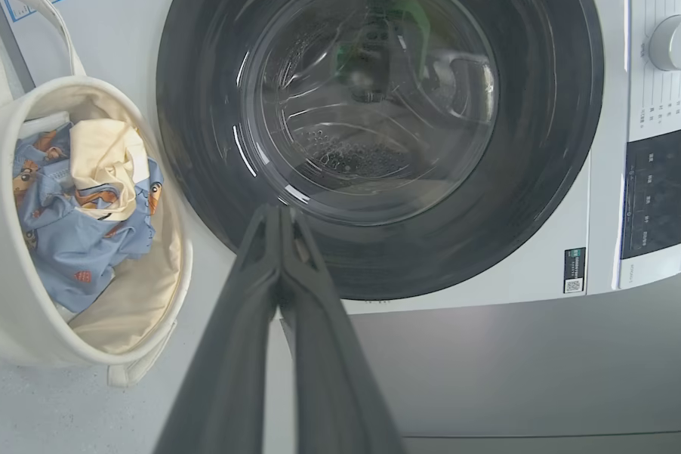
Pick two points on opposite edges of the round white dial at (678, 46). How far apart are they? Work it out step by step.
Physical size: about 6.3 cm
Edge pixels: (678, 14), (678, 70)
Apparent size = 70 - 14 = 56 px
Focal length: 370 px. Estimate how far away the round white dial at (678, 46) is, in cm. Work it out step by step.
Distance from the camera = focal length * physical size / apparent size = 370 * 6.3 / 56 = 41.6 cm
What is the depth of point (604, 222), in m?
0.503
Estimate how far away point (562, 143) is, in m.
0.396
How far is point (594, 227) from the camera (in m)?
0.506
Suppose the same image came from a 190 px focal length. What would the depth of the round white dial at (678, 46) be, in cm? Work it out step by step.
Distance from the camera = focal length * physical size / apparent size = 190 * 6.3 / 56 = 21.4 cm
